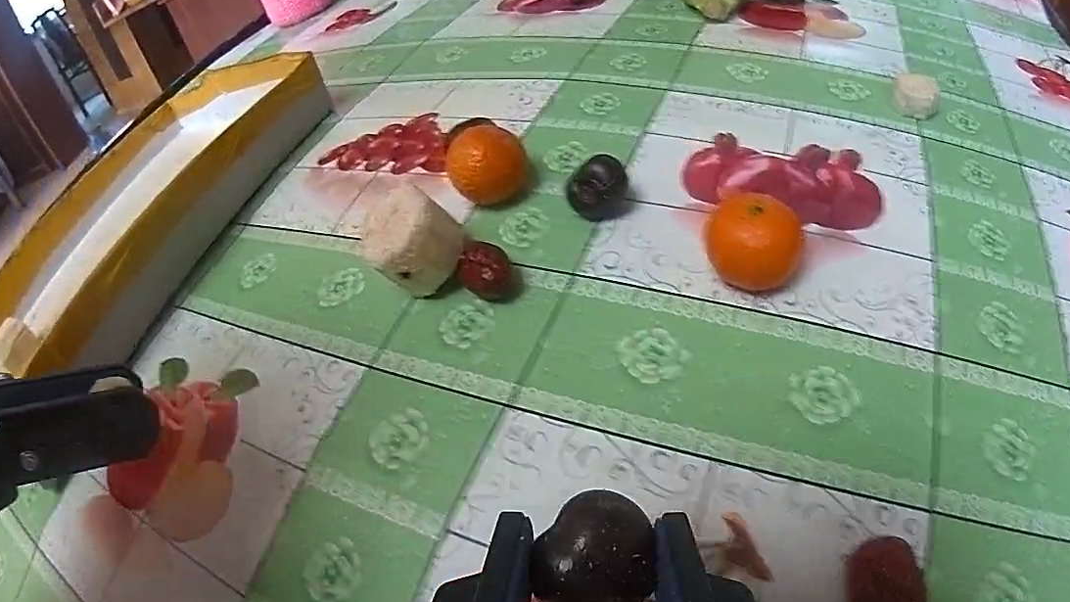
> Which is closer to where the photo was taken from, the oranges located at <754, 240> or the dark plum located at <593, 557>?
The dark plum sits closer.
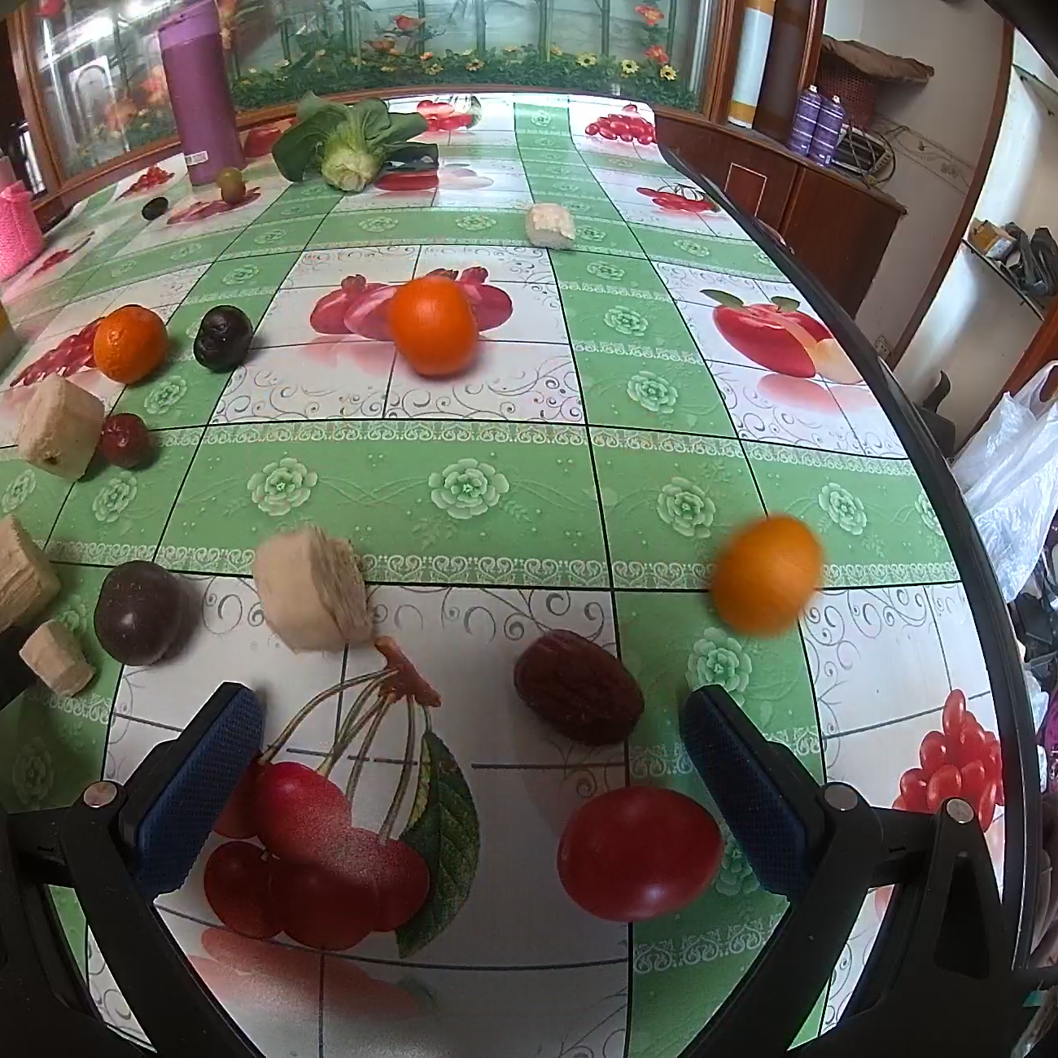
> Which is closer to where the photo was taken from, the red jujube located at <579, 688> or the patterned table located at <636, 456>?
The red jujube sits closer.
